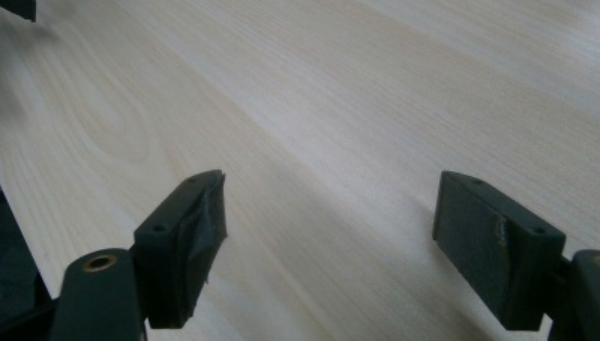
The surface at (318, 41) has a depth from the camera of 16 centimetres.
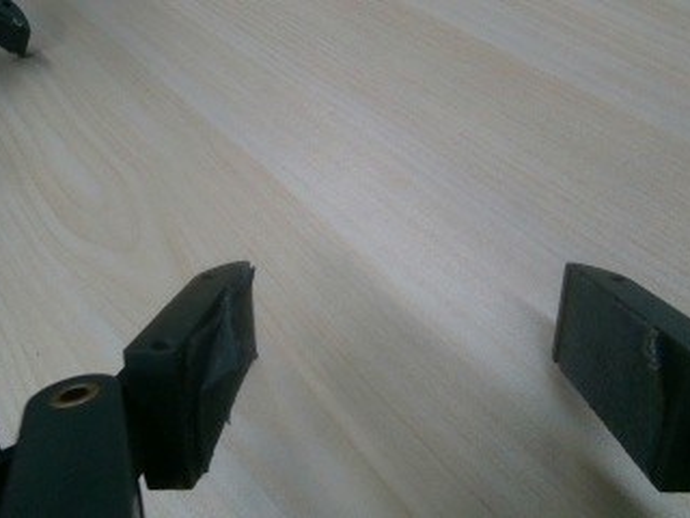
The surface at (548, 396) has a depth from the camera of 11 centimetres.
